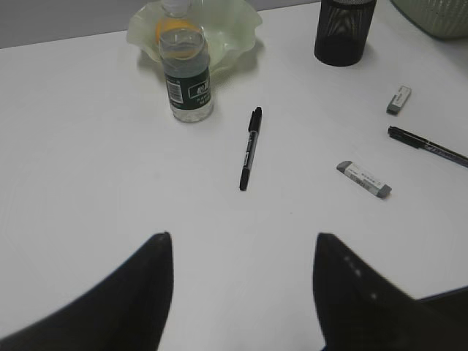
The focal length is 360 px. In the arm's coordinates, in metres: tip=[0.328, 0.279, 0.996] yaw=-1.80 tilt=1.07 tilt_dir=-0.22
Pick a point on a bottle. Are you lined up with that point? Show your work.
Bottle: at (183, 43)
Where the gripper would land if lowered vertically: below the image
Offset right in the image ≈ -0.069 m
Offset up in the image ≈ 0.329 m
Image right, in the arm's axes = (cos(yaw), sin(yaw)) = (cos(-1.80), sin(-1.80)) = (-0.227, -0.974)
Image up, in the arm's axes = (-sin(yaw), cos(yaw)) = (0.974, -0.227)
Move = offset right · image right + offset up · image up = -0.069 · (-0.227, -0.974) + 0.329 · (0.974, -0.227) = (0.336, -0.007) m
New position = tip + move = (0.328, 0.279) + (0.336, -0.007) = (0.664, 0.272) m
Length of the move = √(0.336² + (-0.007)²) = 0.336 m
Lined up (within 0.02 m)? 0.336 ≥ 0.02, so no
